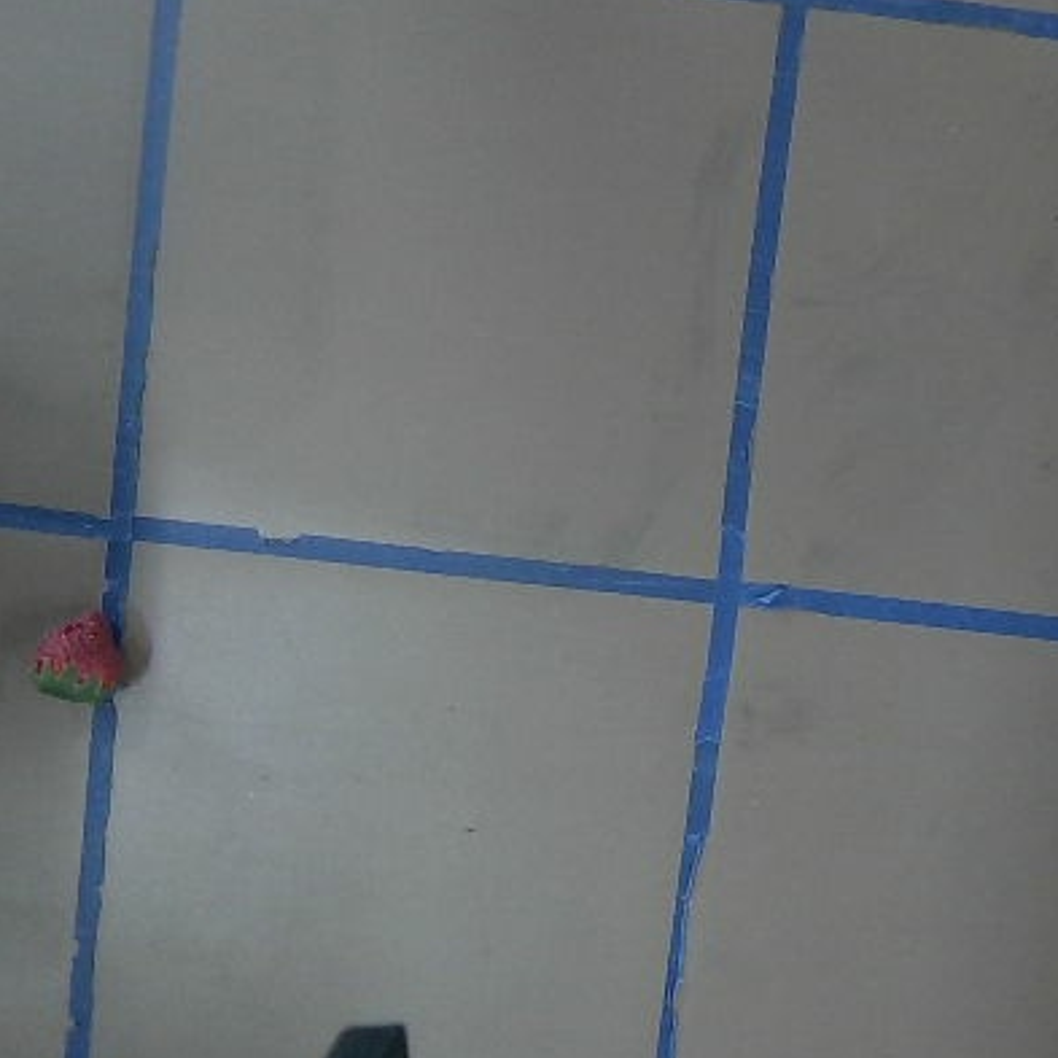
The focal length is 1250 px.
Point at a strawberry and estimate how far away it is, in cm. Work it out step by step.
Position in the image: (76, 663)
Endpoints: (60, 627), (97, 702)
Span in the image = sqrt((97 - 60)^2 + (702 - 627)^2) = 84 px
Real span: about 3.2 cm
Depth = focal length * real span / span in the image = 1250 * 3.2 / 84 = 47.6 cm
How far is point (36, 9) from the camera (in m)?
0.480
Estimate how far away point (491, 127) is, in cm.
48.9
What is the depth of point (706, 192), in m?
0.493
